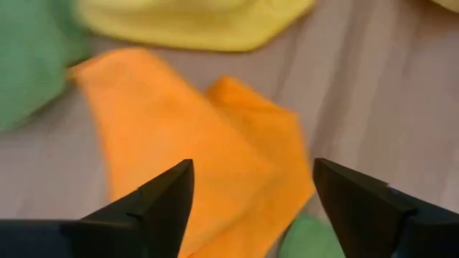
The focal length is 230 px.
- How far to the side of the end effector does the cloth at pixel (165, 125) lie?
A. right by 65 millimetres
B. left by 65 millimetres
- B
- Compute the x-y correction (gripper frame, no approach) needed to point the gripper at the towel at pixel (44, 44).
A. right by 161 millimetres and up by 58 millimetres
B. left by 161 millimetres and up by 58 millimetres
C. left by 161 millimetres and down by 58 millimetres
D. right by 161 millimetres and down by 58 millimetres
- B
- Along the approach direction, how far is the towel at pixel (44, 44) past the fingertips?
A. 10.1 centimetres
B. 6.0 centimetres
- A
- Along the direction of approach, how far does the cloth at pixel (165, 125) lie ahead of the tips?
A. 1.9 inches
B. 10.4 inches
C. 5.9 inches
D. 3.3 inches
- D
